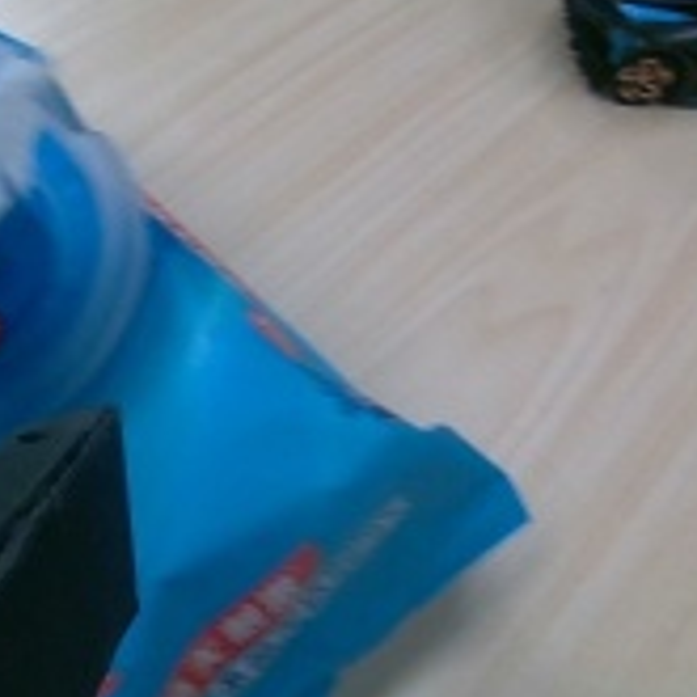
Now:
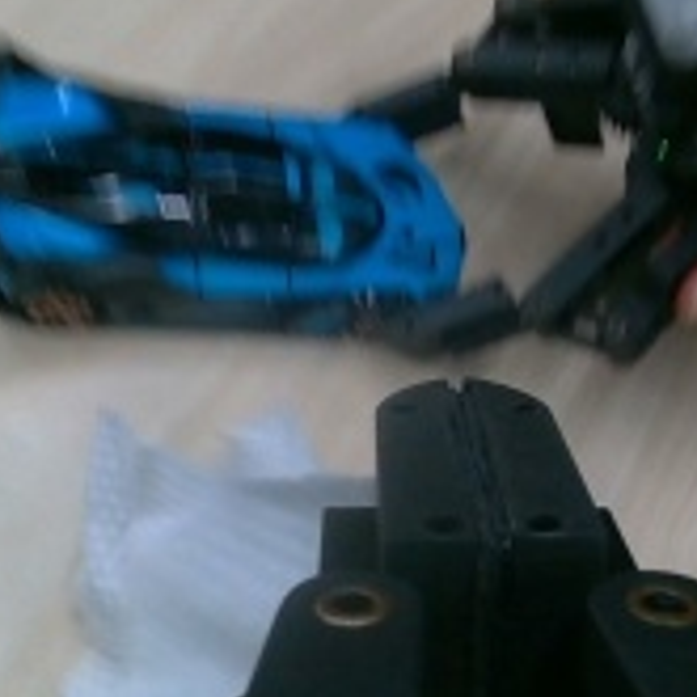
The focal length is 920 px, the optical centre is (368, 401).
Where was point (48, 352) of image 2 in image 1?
[632, 122]
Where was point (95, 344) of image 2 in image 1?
[666, 116]
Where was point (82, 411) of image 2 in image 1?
[664, 158]
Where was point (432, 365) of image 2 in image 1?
out of view
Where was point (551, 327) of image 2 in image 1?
out of view
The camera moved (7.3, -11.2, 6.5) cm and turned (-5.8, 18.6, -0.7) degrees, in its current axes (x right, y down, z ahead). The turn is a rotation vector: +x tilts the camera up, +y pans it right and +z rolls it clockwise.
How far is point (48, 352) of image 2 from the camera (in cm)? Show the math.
Match in image 1: (632, 122)
Lens distortion: small
Corrected for the turn = (632, 122) rotated by (5.8, -18.6, 0.7) degrees = (334, 31)
Disparity in y = 31 - 352 = -321 px
Pixels from centre = 31 - 401 = -370 px
Depth = (focal length * move down - pixels from centre * move ahead) / disparity = (920 * (-11.2) - (-370) * 6.5) / (-321) = (-10304 - (-2405)) / (-321) = -7899 / (-321) = 24.6 cm
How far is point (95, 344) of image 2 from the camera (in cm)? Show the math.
Match in image 1: (666, 116)
Lens distortion: small
Corrected for the turn = (666, 116) rotated by (5.8, -18.6, 0.7) degrees = (366, 29)
Disparity in y = 29 - 344 = -315 px
Pixels from centre = 29 - 401 = -372 px
Depth = (focal length * move down - pixels from centre * move ahead) / disparity = (920 * (-11.2) - (-372) * 6.5) / (-315) = (-10304 - (-2418)) / (-315) = -7886 / (-315) = 25.0 cm
